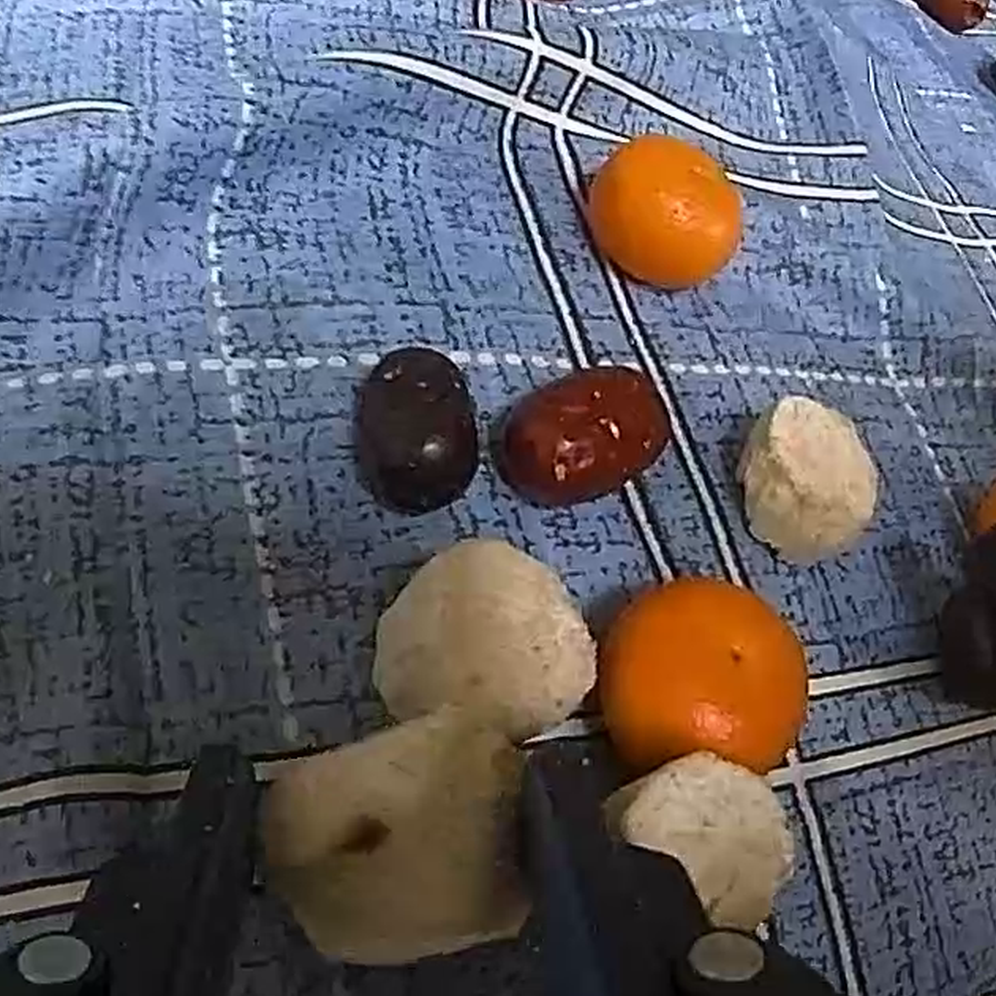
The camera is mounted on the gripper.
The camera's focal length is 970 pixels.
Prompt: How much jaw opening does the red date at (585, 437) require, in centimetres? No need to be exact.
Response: 2 centimetres

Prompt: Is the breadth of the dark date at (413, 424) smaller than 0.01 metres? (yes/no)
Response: no

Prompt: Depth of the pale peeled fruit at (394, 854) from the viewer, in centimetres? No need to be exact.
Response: 11 centimetres

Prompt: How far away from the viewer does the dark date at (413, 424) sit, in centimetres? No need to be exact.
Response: 15 centimetres

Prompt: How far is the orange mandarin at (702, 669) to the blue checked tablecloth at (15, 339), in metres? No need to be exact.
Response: 0.12 metres

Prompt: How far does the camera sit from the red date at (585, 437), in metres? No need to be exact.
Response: 0.16 metres

